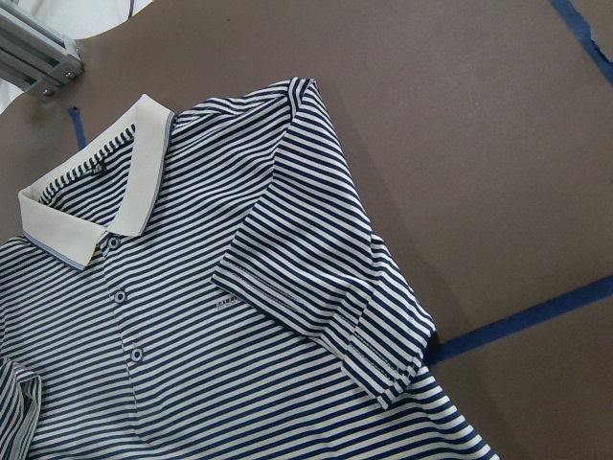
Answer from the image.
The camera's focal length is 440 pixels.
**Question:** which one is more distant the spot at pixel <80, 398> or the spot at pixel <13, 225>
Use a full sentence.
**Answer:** Of the spot at pixel <80, 398> and the spot at pixel <13, 225>, the more remote from the camera is the spot at pixel <13, 225>.

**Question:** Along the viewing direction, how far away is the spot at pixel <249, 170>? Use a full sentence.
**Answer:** The range from the camera to the spot at pixel <249, 170> is 34.9 cm.

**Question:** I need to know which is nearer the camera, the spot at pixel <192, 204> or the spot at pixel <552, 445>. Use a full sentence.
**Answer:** Weighing the spot at pixel <192, 204> against the spot at pixel <552, 445> for camera distance, the nearer is the spot at pixel <552, 445>.

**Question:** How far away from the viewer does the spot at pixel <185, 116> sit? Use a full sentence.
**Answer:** The scene depth at the spot at pixel <185, 116> is 38.4 cm.

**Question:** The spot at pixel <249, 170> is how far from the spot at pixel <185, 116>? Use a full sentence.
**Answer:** The 3D distance between the spot at pixel <185, 116> and the spot at pixel <249, 170> comes to 8.7 cm.

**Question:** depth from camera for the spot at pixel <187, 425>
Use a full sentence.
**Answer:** Along the camera's viewing axis, the spot at pixel <187, 425> is 32.3 cm out.

